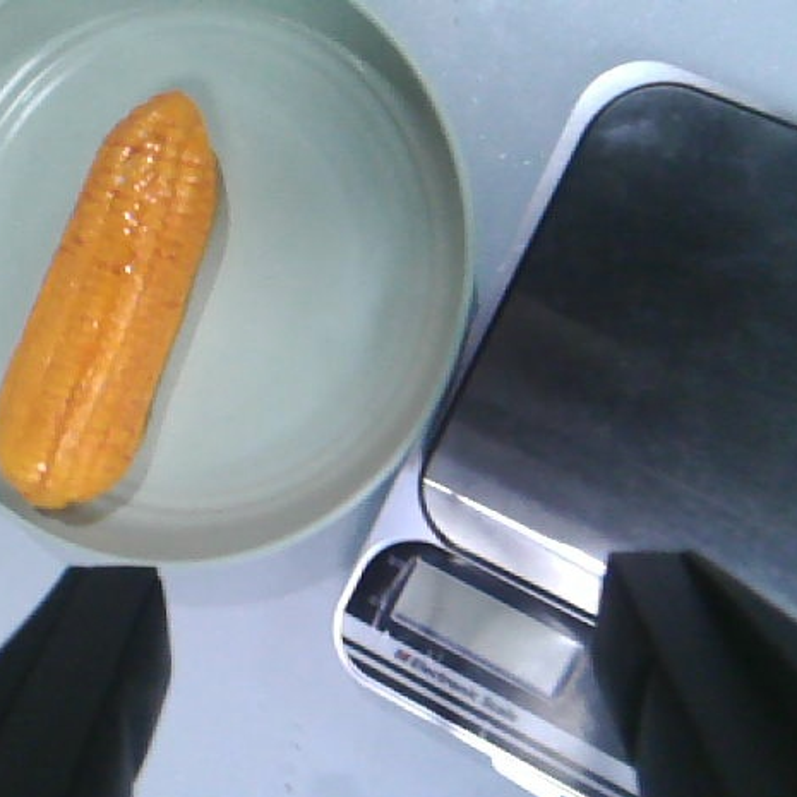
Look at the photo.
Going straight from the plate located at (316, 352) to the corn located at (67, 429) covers 8 centimetres.
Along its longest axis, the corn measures 13 centimetres.
